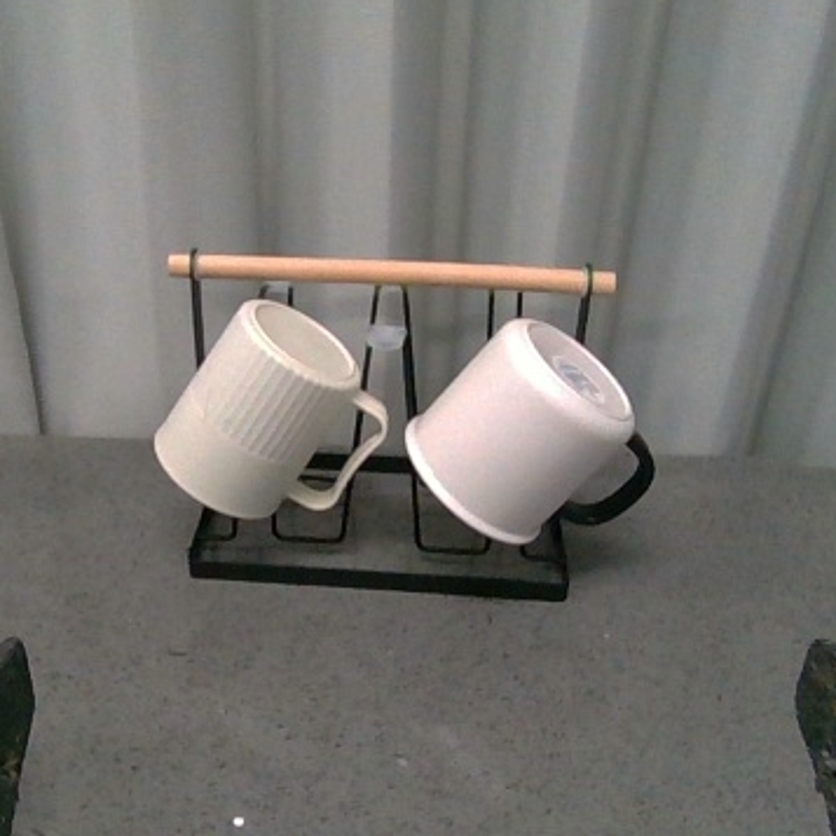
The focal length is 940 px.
<question>Which way should I jog the tool to line it up with the cup at [237, 441], left or right?</question>
<answer>left</answer>
<question>How far is the cup at [237, 441] in front of your fingers, counting only the gripper's forward direction?</question>
<answer>35.0 cm</answer>
